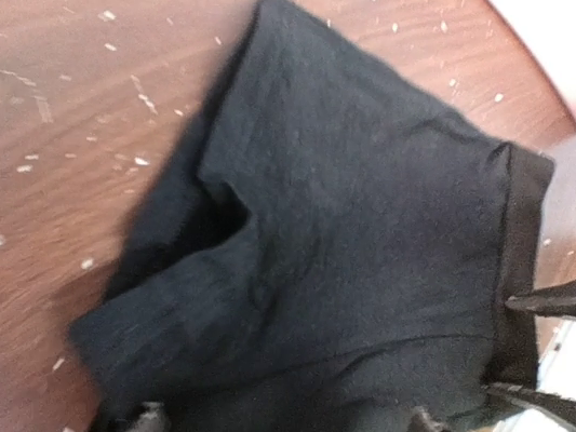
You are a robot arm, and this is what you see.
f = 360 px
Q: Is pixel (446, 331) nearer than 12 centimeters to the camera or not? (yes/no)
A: no
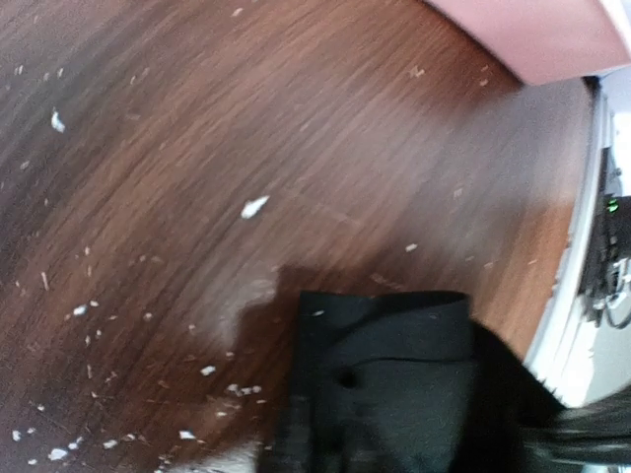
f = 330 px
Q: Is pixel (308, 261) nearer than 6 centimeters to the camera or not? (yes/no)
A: no
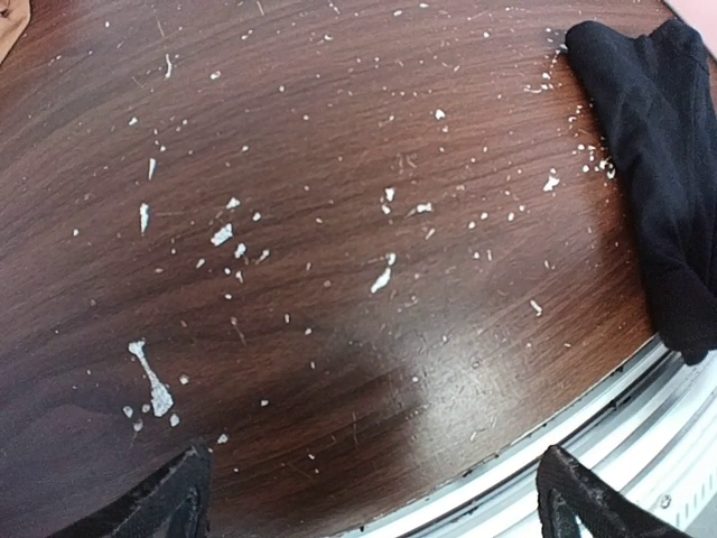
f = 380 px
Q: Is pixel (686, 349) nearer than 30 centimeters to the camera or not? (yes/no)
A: yes
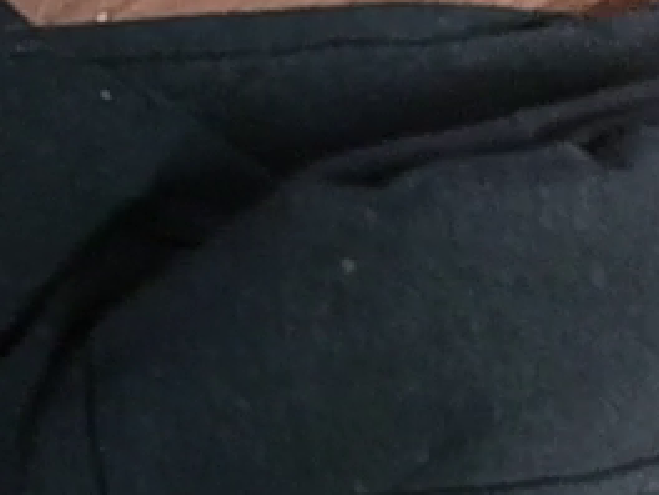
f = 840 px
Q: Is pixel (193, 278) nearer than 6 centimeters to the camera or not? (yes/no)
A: no
